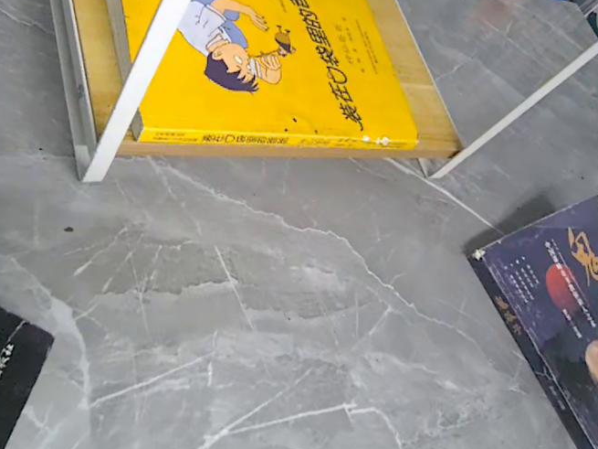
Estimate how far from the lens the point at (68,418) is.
28.4 centimetres.
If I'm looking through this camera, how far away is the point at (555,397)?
46.4 centimetres.
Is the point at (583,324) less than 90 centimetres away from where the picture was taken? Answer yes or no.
Yes.
